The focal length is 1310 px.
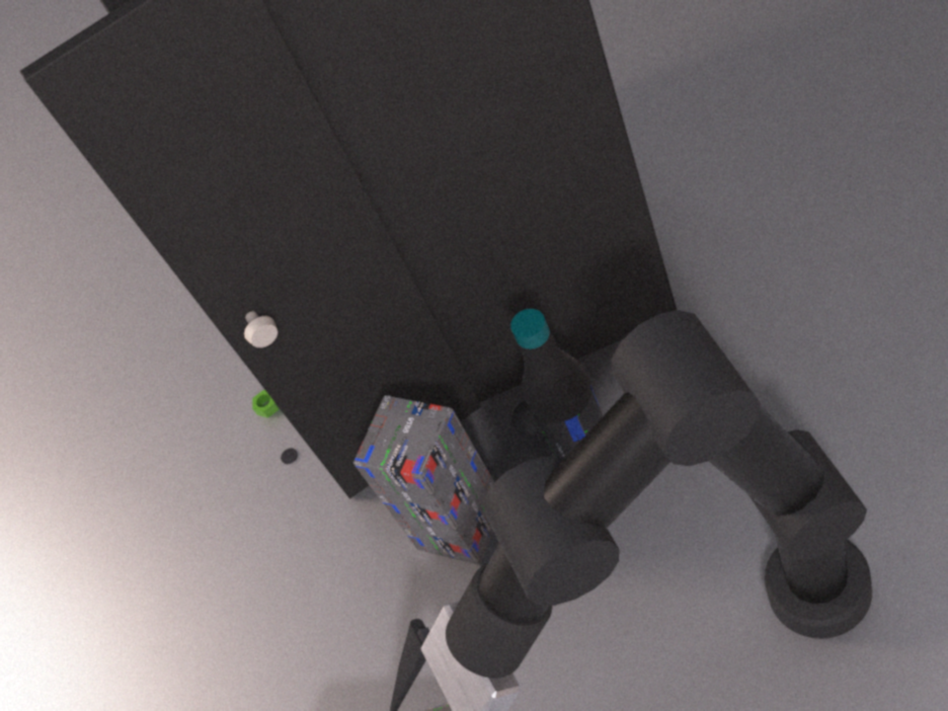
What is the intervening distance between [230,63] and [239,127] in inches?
2.20

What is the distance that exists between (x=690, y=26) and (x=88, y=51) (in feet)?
2.968

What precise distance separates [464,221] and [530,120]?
0.381 feet

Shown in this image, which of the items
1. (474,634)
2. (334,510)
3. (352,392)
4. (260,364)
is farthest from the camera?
(334,510)

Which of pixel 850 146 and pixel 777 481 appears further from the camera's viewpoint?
pixel 850 146

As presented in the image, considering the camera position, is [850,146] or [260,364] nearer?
[260,364]

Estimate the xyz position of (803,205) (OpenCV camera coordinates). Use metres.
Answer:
(0.351, -0.159, 1.394)

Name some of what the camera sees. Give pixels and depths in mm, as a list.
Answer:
- nut [266,409]: 1434 mm
- bottle [554,385]: 1159 mm

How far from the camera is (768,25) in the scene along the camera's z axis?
1.558m

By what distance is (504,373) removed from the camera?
1348 mm

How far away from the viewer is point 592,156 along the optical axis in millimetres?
1154

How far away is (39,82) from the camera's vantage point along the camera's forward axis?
881 millimetres

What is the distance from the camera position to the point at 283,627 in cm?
129.0

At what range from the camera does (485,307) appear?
1.262m

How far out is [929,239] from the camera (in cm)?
132.4

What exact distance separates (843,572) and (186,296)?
861 mm

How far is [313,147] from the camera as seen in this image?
103.6 centimetres

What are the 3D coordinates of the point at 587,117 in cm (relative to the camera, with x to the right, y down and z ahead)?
(9.7, -20.4, 111.7)
